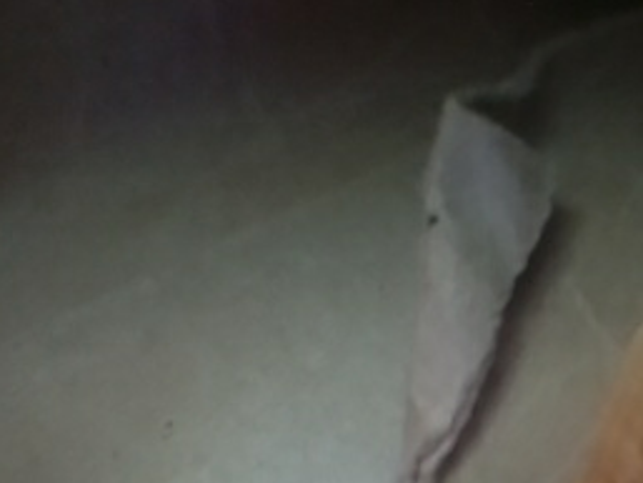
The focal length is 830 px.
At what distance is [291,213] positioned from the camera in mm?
85

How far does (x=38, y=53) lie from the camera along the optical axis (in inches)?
3.37

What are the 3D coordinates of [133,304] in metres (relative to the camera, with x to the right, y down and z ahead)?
(-0.018, 0.006, 0.082)

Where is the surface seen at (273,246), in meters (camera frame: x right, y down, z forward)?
(-0.005, 0.000, 0.085)

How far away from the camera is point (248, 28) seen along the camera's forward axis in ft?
0.285

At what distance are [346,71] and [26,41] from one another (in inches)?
1.22

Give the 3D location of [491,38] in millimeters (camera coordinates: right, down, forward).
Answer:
(17, -21, 88)

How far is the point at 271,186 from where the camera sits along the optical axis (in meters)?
0.086

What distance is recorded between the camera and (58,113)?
8.5cm

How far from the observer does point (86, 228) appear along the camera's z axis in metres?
0.083

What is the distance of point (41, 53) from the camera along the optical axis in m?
0.086

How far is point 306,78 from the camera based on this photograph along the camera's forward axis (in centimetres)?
8.7

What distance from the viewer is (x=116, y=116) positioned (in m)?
0.086
